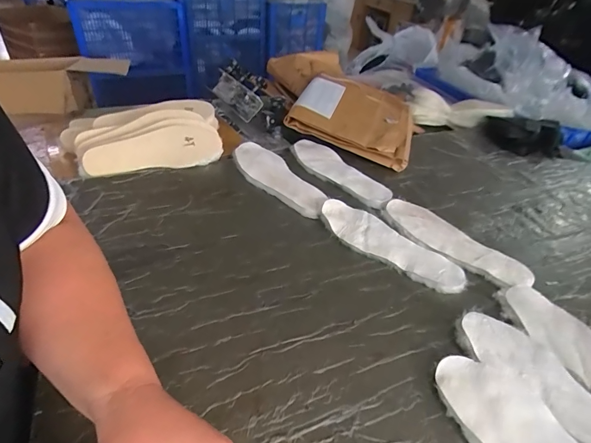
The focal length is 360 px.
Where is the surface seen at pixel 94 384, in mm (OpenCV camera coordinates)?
(-138, 112, 248)

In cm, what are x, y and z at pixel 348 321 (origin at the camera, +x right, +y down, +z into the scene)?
(7.3, 13.8, 49.9)

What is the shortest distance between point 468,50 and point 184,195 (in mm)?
1244

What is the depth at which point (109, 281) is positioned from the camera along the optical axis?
32.2 cm

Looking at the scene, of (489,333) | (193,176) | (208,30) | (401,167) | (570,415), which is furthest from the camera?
(208,30)

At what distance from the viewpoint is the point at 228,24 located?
7.866 feet

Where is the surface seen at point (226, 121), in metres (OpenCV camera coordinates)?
(-0.183, -0.265, 0.961)

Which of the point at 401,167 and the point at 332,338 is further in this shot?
the point at 401,167

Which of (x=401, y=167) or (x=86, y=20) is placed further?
(x=86, y=20)

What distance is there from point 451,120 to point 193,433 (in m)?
1.09

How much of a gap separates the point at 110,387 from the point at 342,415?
25.9 centimetres

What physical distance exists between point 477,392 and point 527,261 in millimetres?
309

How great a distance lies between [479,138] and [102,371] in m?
1.09

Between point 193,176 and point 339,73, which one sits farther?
point 339,73

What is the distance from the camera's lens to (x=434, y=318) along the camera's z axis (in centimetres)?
51.5

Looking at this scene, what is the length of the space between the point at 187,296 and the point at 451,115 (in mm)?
929

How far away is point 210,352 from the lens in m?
0.45

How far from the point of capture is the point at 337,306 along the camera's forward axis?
51.7 cm

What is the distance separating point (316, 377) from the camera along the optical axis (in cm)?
43.1

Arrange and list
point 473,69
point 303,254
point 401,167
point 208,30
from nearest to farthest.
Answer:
1. point 303,254
2. point 401,167
3. point 473,69
4. point 208,30

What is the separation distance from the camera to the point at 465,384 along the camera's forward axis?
425 mm

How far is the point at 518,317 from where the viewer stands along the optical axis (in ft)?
1.65

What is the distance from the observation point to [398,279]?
0.57 meters
